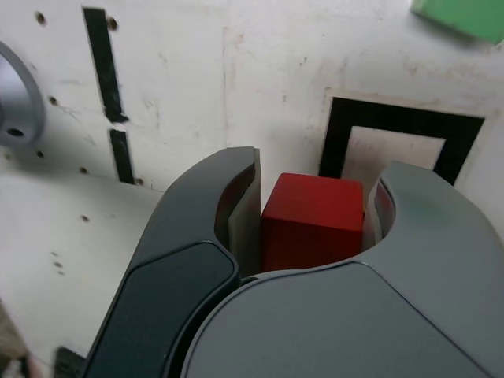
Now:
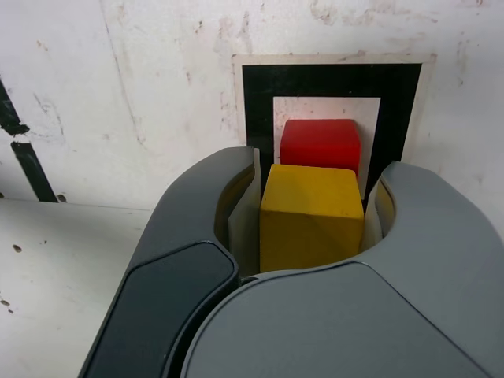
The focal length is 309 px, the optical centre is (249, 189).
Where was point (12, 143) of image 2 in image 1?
[111, 130]
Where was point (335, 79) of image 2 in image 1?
[409, 119]
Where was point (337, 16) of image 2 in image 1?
[423, 70]
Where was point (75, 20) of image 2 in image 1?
[197, 40]
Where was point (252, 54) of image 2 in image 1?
[343, 89]
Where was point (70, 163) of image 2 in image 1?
[157, 153]
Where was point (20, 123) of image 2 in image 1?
[122, 114]
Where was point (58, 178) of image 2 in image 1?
[142, 164]
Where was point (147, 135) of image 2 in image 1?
[234, 140]
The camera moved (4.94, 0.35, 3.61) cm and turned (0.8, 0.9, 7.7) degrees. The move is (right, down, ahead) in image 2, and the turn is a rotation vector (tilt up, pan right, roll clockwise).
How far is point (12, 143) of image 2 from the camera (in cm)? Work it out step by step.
Same point in image 1: (111, 130)
Lens distortion: small
Corrected for the turn = (111, 130) rotated by (-0.8, -0.9, -7.7) degrees = (99, 153)
Parallax in x = 99 - 12 = 87 px
Pixels from centre = 99 - 249 = -150 px
Depth = (focal length * move right - pixels from centre * move ahead) / parallax = (309 * 4.94 - (-150) * 3.61) / 87 = (1526.46 - (-541.5)) / 87 = 2067.96 / 87 = 23.8 cm
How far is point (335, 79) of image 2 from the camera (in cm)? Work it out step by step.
Same point in image 1: (409, 119)
Lens distortion: small
Corrected for the turn = (409, 119) rotated by (-0.8, -0.9, -7.7) degrees = (392, 104)
Parallax in x = 392 - 335 = 57 px
Pixels from centre = 392 - 249 = 143 px
Depth = (focal length * move right - pixels from centre * move ahead) / parallax = (309 * 4.94 - 143 * 3.61) / 57 = (1526.46 - 516.23) / 57 = 1010.23 / 57 = 17.7 cm
